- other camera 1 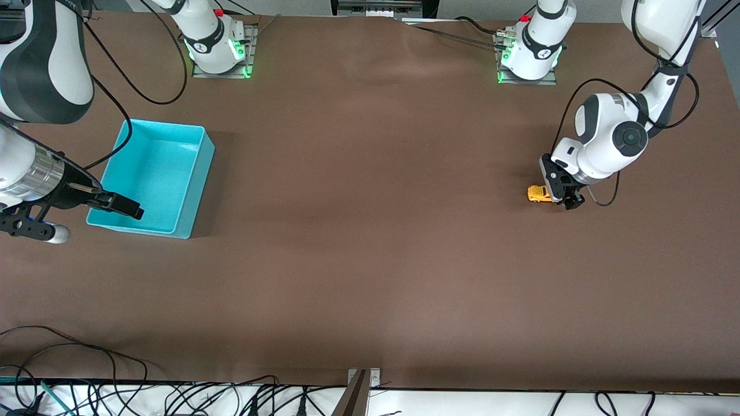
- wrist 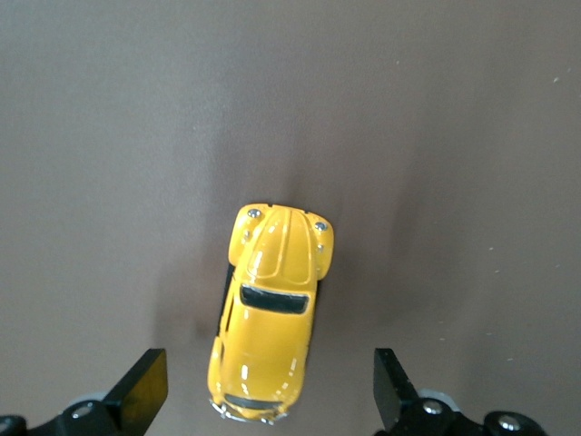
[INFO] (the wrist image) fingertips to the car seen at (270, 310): 0.028 metres
